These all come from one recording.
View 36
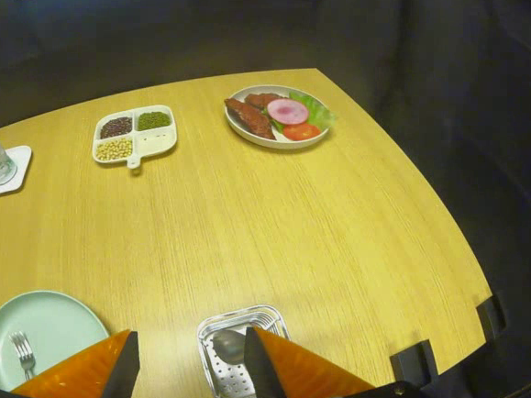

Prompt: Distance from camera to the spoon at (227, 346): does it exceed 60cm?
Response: no

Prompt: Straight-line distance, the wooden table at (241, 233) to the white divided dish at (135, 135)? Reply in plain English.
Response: I'd say 31.1cm.

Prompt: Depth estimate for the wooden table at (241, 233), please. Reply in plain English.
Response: 41.1cm or so.

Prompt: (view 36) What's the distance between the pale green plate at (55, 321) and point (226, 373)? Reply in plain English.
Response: Somewhere around 22.6cm.

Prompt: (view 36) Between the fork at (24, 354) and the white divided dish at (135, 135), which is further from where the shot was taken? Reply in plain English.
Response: That would be the white divided dish.

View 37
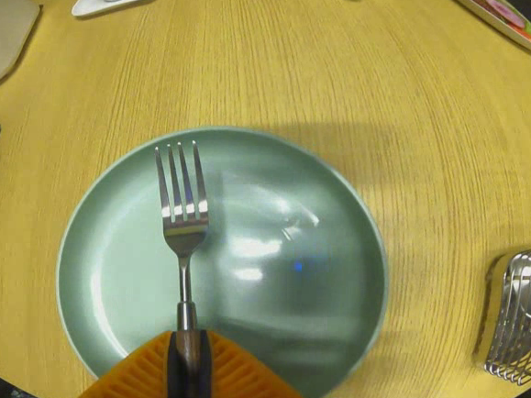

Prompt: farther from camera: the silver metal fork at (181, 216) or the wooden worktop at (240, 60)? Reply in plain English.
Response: The wooden worktop is the more distant one.

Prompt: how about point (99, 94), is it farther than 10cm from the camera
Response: yes

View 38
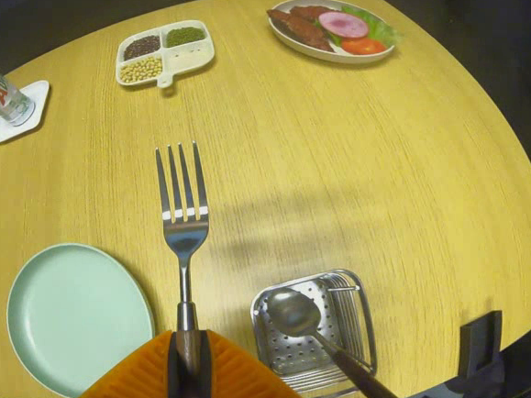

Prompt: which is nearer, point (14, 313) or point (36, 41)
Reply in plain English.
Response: Point (14, 313) is nearer the lens.

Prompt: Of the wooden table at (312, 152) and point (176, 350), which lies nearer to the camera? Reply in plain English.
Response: That would be point (176, 350).

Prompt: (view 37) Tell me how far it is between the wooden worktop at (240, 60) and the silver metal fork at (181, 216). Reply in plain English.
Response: Straight line: 17.2cm.

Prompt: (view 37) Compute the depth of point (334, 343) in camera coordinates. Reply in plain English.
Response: Roughly 15.4cm from the viewpoint.

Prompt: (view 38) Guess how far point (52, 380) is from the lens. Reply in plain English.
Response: I'd estimate 20.6cm.

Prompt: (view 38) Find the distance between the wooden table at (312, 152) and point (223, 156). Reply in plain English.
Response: The distance is about 10.6cm.

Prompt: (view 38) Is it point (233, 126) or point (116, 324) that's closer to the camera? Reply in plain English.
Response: Point (116, 324) is nearer the lens.

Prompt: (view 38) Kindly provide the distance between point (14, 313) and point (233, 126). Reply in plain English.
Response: About 38.7cm apart.

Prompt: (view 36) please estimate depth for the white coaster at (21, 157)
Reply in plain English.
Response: 45.4cm, roughly.

